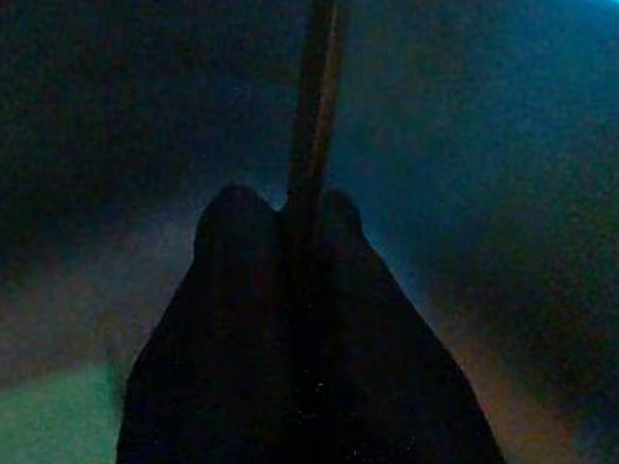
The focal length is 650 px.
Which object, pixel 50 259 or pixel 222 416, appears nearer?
pixel 222 416

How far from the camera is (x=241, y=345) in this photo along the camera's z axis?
63 millimetres

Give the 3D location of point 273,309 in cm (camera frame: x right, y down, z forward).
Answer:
(-0.4, 0.8, 6.9)

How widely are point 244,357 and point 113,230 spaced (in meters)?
0.214

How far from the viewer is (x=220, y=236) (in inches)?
3.06

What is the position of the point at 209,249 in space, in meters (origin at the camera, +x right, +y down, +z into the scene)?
(-0.012, 0.002, 0.077)

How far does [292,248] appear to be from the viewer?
0.080 m

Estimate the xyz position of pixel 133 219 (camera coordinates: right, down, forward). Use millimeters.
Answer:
(-75, -5, 266)

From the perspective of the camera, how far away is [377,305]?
70 mm

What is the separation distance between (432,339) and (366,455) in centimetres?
1.6

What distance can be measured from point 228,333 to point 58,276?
0.681 ft

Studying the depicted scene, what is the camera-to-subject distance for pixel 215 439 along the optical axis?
0.056 m

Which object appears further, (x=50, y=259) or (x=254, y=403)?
(x=50, y=259)

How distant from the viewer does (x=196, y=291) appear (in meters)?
0.071

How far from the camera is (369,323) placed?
0.068 metres

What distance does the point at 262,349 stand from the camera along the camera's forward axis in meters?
0.064

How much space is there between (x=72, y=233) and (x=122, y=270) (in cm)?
2.9

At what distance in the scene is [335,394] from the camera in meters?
0.064
